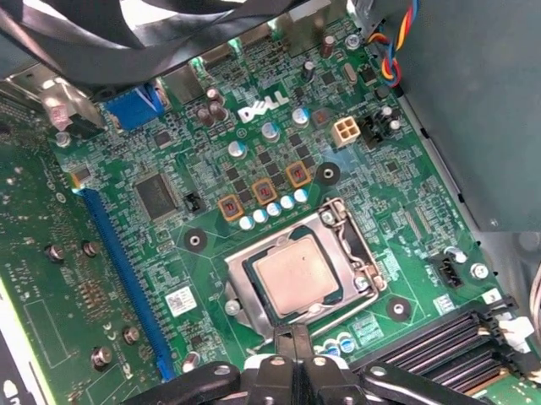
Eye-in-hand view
What's the distance to the point at (237, 294) from the camera position (millimeters)?
Close to 163 millimetres.
which one closer to camera, the seated cpu at (294, 272) or the point at (90, 45)?
Should be the point at (90, 45).
How far is the point at (199, 45) from me, looking through this camera (millimeters)?
About 123 millimetres from the camera.
What's the camera depth reading for the point at (314, 54) (millimeters)?
The point at (314, 54) sits about 175 millimetres away.
The point at (415, 111) and the point at (501, 53): which is further from the camera?
Probably the point at (415, 111).
Work out how far the point at (106, 73) is from the camera's viewpoint. (Unit: millimeters)
Somewhere near 110 millimetres.
How much is the distance from the point at (314, 54) to the seated cpu at (294, 272) (millimeters)?
Close to 113 millimetres.
